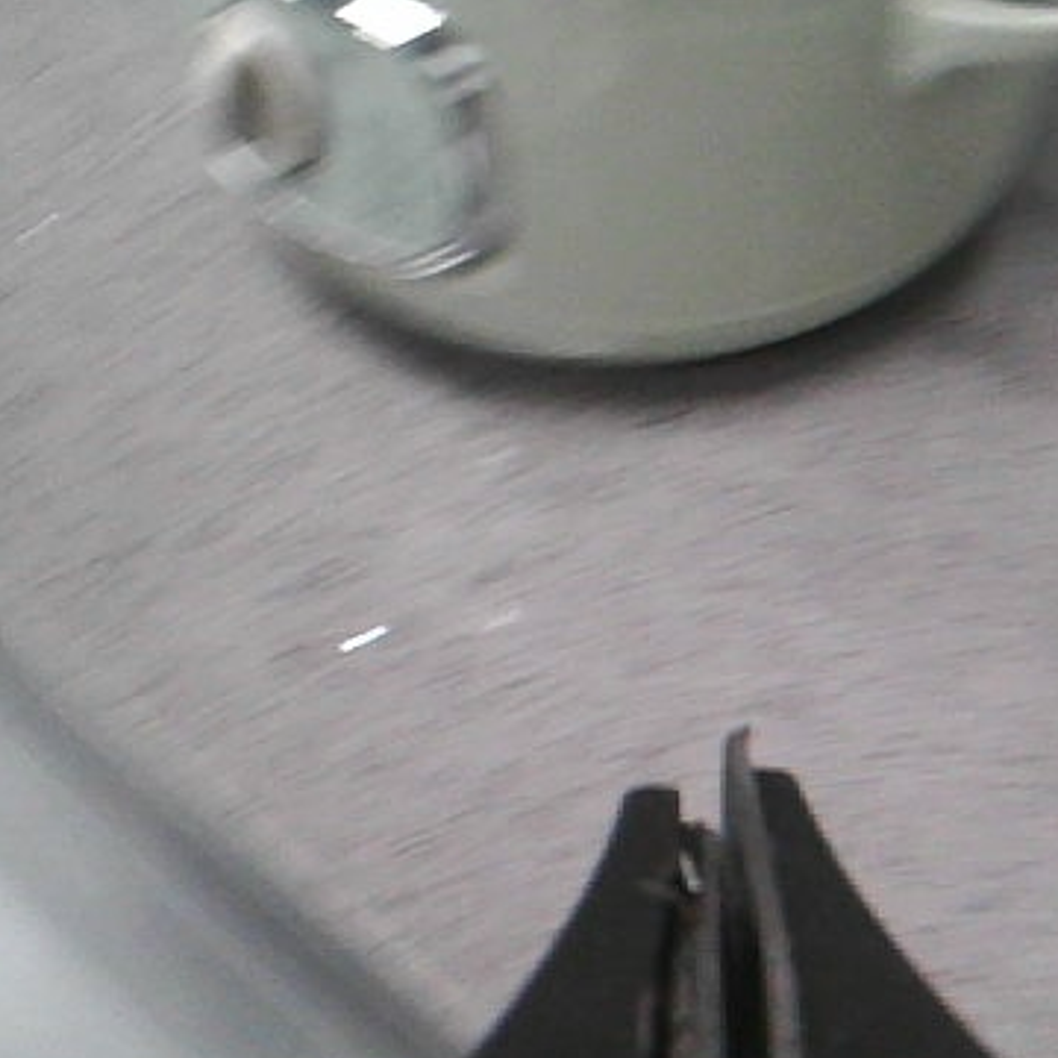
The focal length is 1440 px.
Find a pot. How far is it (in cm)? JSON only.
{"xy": [674, 119], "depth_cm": 32.3}
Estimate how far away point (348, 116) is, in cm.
32.9
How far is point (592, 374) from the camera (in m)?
0.41
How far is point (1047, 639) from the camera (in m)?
0.36
